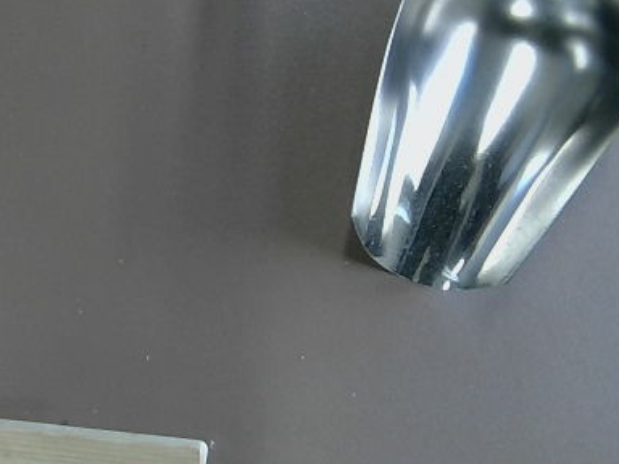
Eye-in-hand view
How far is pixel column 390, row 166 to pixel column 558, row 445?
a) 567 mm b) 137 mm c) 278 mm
b
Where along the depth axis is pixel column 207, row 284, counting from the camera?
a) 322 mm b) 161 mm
a
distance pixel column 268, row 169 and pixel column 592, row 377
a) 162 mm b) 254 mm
a
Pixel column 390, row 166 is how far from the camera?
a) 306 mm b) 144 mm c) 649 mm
a
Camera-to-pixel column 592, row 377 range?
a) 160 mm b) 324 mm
b
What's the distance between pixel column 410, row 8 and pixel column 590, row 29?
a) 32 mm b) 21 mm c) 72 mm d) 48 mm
c
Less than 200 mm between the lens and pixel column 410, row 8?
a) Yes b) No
b
